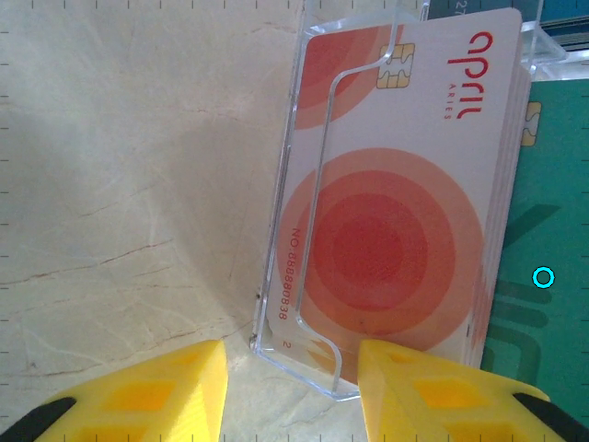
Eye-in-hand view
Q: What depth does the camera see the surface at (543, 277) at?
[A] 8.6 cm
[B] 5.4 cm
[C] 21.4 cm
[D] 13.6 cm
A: A
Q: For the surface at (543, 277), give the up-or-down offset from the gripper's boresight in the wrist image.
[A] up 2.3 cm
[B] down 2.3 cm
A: A
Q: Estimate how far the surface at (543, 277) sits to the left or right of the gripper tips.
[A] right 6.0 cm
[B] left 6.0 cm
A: A
